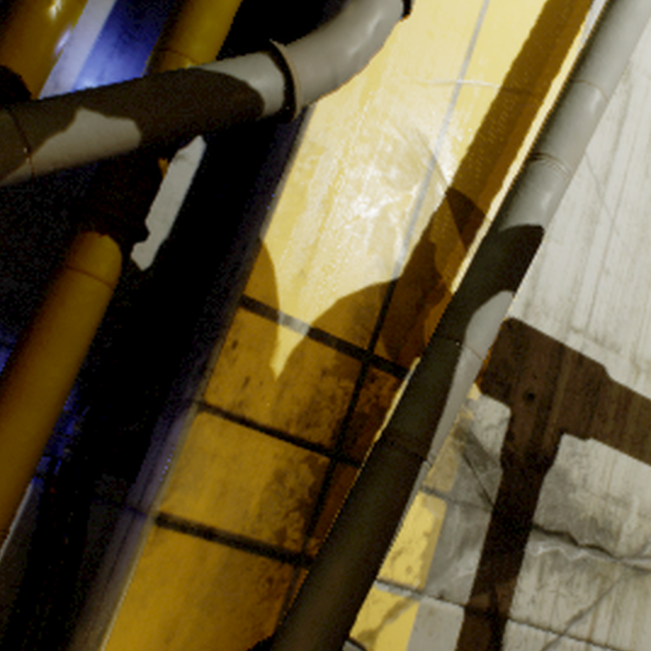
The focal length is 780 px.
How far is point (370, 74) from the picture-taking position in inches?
147

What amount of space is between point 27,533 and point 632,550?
3.09 m

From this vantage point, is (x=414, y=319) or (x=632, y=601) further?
(x=632, y=601)

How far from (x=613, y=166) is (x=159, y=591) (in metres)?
3.31

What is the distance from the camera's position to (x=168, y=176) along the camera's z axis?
3.74 meters

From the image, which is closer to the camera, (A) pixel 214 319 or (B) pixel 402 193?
(A) pixel 214 319

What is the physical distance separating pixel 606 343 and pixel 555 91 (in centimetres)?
145

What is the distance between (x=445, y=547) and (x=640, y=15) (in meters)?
2.85

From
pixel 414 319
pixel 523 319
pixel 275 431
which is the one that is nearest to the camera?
pixel 275 431

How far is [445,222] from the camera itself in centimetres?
385

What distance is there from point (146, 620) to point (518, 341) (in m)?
2.18

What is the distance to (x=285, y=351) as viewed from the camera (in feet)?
11.2

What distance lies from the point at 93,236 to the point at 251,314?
688 millimetres

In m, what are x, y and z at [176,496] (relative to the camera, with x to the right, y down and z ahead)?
(-0.57, 0.68, 3.17)

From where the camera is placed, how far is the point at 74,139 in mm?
2741

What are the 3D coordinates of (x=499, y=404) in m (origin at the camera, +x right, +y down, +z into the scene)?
(0.90, 0.41, 3.89)

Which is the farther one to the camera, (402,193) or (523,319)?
(523,319)

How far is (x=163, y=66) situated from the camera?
337 centimetres

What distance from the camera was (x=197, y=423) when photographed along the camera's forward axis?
10.6 feet

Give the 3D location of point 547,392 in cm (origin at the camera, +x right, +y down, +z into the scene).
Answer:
(120, 36, 403)

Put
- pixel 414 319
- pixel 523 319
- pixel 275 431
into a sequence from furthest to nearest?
pixel 523 319 → pixel 414 319 → pixel 275 431

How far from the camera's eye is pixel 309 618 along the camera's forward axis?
291 cm

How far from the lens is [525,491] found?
391cm
